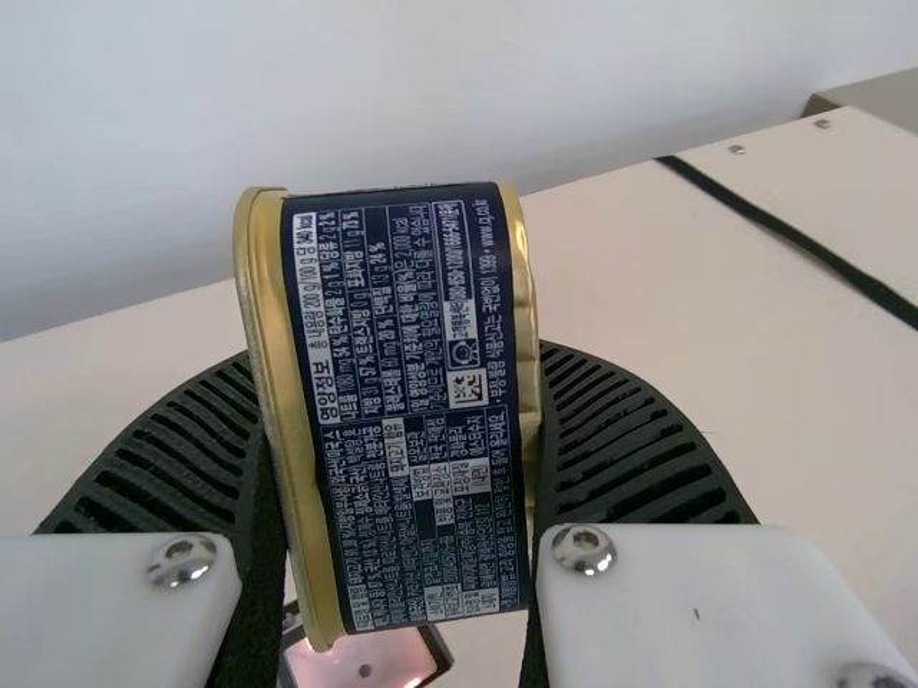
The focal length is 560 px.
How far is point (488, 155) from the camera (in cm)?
45.0
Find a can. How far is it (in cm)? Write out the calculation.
Pixel: (409, 417)
Opposite edges: (369, 190), (441, 620)
Size in pixels = √((441 - 369)² + (620 - 190)²) = 436 px
Real size ≈ 7.9 cm
Distance = focal length · real size / size in pixels = 560 · 7.9 / 436 = 10.1 cm
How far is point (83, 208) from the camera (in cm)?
31.6
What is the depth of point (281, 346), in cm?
9.1
